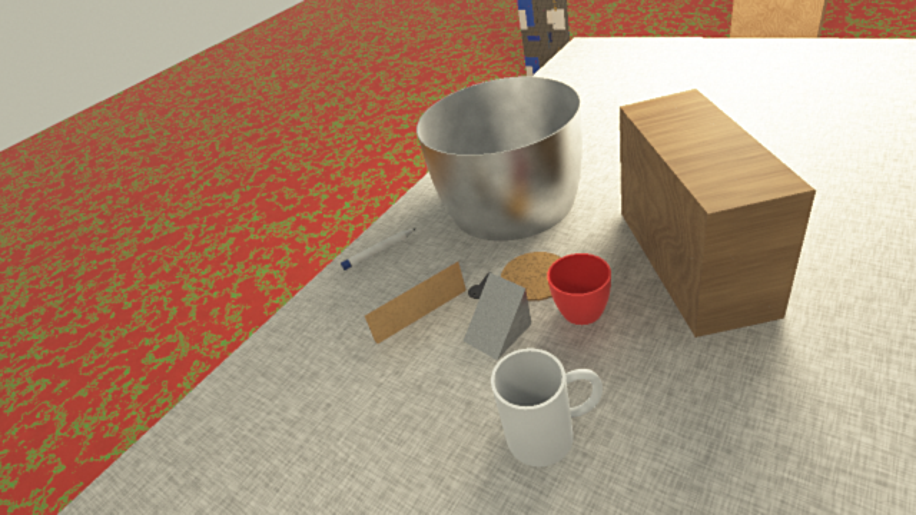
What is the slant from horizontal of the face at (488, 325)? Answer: 42°
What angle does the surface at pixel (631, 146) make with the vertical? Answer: 0°
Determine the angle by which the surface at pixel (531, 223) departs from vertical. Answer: 14°
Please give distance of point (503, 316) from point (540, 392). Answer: 12.0 cm
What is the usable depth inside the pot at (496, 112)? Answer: 16.3 cm
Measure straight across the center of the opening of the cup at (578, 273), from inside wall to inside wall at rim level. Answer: 7.1 cm
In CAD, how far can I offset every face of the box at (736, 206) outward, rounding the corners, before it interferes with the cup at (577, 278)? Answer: 7.3 cm
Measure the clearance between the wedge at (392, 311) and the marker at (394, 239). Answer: 16.4 cm
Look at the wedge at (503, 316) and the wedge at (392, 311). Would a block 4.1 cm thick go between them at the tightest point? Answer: yes
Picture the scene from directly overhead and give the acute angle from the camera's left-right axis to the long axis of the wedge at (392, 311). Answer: 33°
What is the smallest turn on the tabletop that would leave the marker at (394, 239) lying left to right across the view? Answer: 31°
